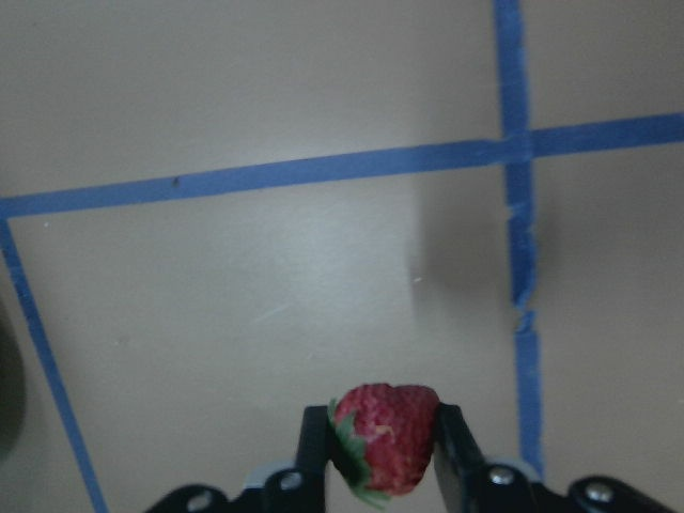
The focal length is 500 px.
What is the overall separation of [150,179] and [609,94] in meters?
0.180

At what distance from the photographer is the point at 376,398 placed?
146mm

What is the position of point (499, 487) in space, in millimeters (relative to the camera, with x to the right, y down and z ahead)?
(34, 50, 108)

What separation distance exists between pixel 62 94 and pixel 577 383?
24.5 centimetres

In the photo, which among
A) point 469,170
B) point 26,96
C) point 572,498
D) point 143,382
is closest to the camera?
point 572,498

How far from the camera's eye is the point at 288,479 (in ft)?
0.368

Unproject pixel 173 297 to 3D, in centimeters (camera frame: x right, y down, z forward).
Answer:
(-7.8, 1.8, 22.9)

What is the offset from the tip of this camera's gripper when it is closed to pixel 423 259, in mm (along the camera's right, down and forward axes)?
(20, -57, 37)

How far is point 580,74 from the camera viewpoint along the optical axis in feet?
0.542

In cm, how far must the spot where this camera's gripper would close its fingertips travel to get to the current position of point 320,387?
7.0

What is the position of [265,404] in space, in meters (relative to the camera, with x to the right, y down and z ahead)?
(-0.037, 0.070, 0.237)

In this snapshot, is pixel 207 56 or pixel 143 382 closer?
pixel 207 56

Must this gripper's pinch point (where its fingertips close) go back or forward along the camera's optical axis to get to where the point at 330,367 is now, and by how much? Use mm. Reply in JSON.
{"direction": "forward", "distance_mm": 62}

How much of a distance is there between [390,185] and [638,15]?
0.317ft

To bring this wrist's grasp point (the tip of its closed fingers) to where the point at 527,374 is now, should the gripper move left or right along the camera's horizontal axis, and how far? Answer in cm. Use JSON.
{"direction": "right", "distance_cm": 6.3}

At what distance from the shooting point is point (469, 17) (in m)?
0.168

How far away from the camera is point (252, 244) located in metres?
0.212

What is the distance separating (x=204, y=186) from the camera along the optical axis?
0.684 ft

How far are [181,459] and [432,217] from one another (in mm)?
184

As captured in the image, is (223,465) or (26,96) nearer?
(26,96)

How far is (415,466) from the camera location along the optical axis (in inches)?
5.53

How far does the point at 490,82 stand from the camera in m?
0.172

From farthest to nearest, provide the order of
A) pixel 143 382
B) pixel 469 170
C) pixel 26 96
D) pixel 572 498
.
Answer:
pixel 143 382 → pixel 26 96 → pixel 469 170 → pixel 572 498

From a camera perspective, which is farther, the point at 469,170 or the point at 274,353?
the point at 274,353

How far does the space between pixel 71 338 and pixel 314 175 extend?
0.157 m

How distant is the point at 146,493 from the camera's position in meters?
0.274

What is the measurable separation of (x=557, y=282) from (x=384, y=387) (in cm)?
8.3
